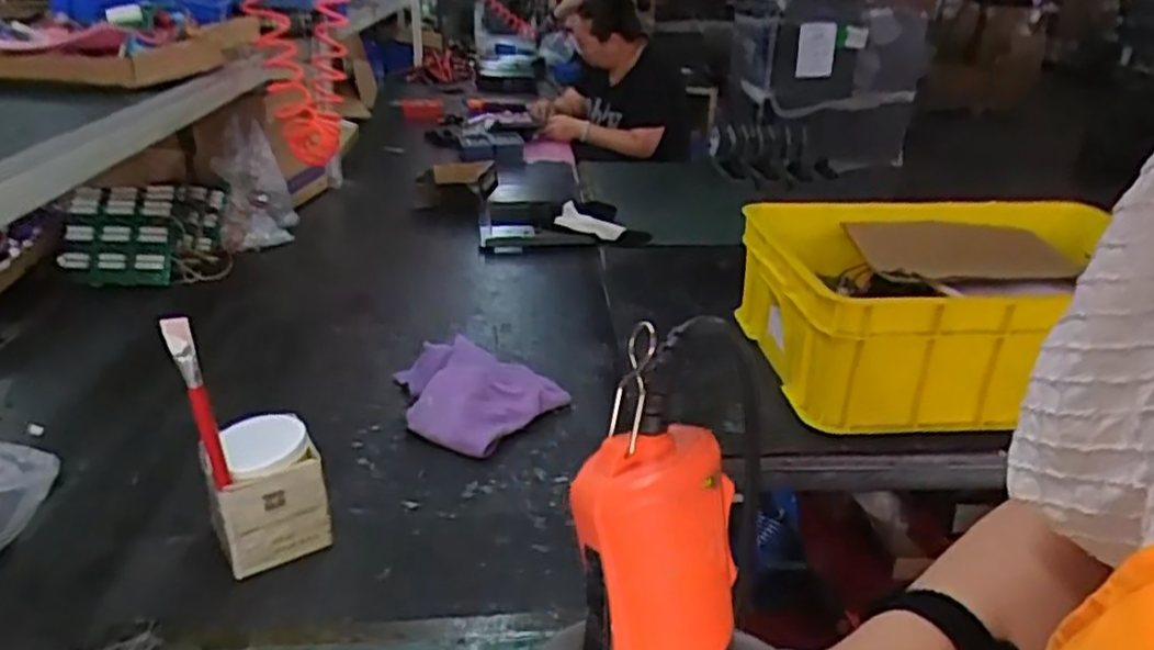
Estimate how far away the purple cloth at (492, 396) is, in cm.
111.2
